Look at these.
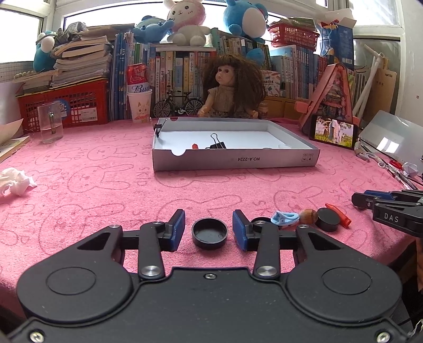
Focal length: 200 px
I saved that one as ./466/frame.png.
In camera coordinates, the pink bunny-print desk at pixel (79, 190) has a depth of 0.228 m.
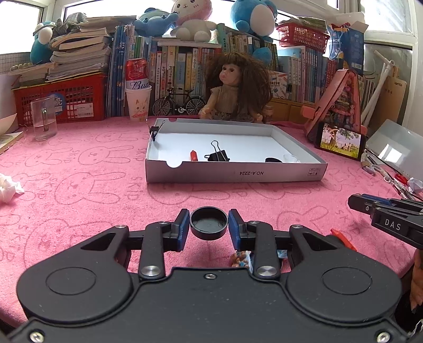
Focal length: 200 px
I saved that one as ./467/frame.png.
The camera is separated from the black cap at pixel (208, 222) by 0.156 m.
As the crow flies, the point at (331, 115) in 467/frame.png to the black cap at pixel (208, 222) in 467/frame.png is 0.523 m.
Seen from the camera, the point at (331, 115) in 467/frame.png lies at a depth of 0.486 m.
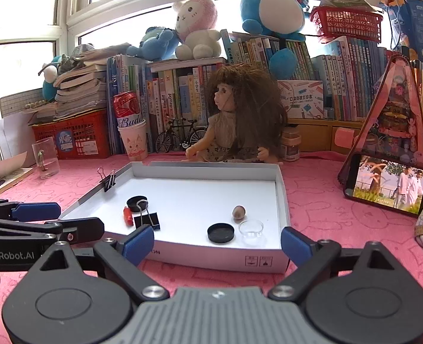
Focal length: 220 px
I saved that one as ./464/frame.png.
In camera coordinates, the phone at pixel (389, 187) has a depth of 0.275 m.
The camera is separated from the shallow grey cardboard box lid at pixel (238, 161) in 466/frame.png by 0.308 m.
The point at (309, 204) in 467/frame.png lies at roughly 0.256 m from the camera.
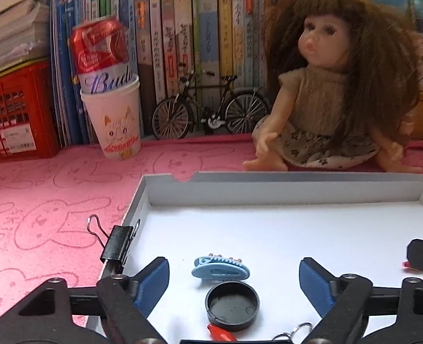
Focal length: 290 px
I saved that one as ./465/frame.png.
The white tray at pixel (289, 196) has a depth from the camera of 0.266 m.
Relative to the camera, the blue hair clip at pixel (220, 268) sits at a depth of 0.186 m.
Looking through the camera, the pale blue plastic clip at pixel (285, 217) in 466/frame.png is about 0.188 m away.
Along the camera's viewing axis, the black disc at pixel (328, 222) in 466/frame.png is 0.189 m out.
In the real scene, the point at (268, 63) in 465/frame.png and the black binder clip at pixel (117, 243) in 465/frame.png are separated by 0.298 m, point to point.
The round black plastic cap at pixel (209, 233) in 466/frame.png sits 0.181 m from the camera.
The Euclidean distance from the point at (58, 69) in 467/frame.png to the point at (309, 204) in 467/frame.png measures 0.721 m.
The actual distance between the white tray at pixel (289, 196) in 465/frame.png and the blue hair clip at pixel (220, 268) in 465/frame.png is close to 0.112 m.
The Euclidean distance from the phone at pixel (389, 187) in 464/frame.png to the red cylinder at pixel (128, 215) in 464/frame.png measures 0.412 m.
